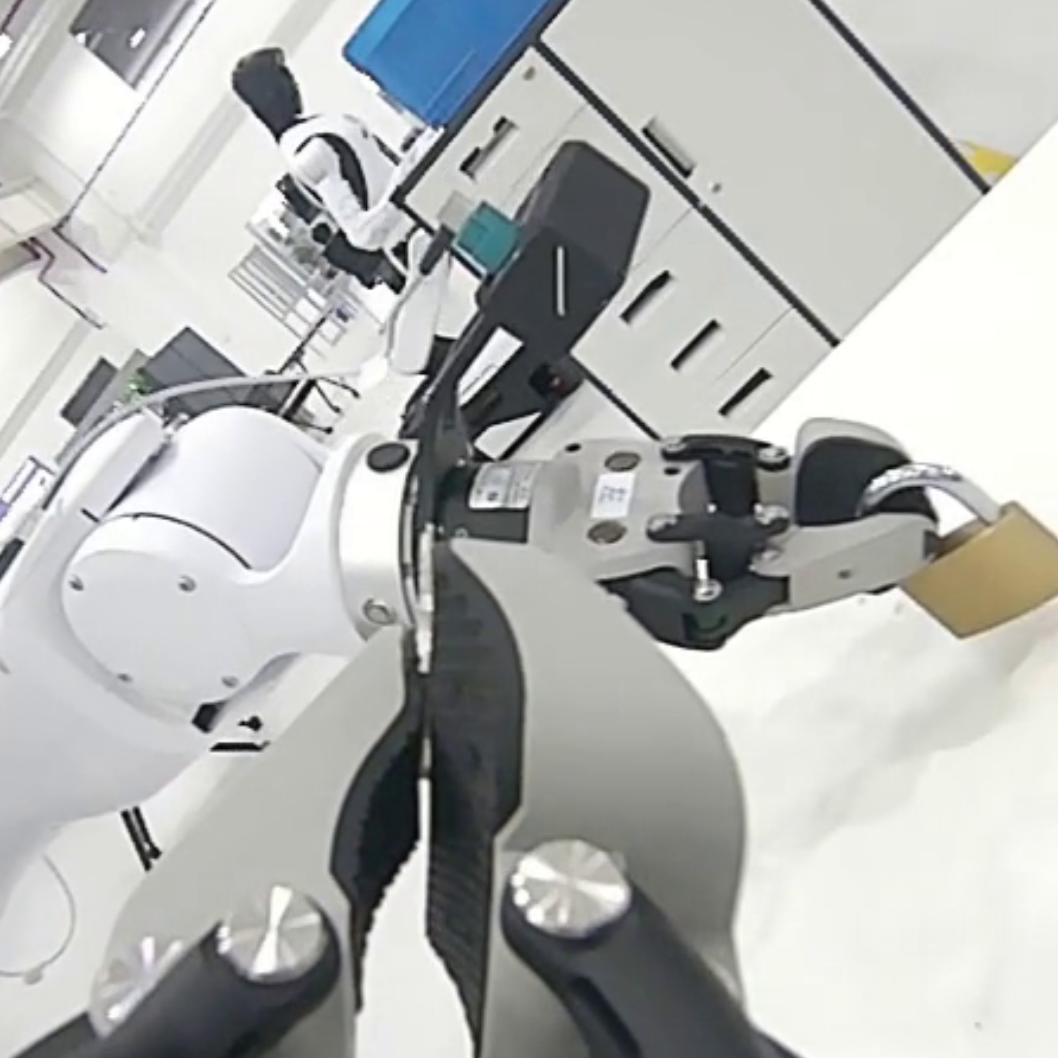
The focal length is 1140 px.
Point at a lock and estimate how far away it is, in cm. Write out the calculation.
Location: (985, 572)
Opposite edges: (916, 601), (1000, 504)
Span in pixels = sqrt((1000 - 916)^2 + (601 - 504)^2) = 128 px
Actual span: about 3.7 cm
Distance from the camera = focal length * actual span / span in pixels = 1140 * 3.7 / 128 = 33.0 cm
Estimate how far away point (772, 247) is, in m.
2.226
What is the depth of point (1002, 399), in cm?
44.4
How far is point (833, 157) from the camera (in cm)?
211.9
